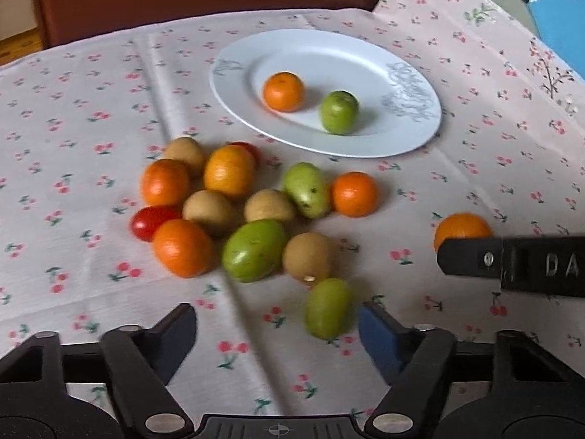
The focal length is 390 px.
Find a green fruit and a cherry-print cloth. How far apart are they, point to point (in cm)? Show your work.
Green fruit: pixel (252, 254), depth: about 19.2 cm
Cherry-print cloth: pixel (20, 200), depth: about 22.4 cm
Difference across the image: about 16.7 cm
Depth difference = 22.4 - 19.2 = 3.2 cm
Distance = sqrt(difference across the image^2 + depth difference^2) = sqrt(16.7^2 + 3.2^2) = 17.0 cm
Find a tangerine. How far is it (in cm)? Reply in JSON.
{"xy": [165, 182], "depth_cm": 21.6}
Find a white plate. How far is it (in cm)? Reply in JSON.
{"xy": [399, 115], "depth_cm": 31.4}
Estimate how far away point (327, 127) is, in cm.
27.8
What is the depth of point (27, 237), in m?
0.206
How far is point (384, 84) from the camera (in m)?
0.348
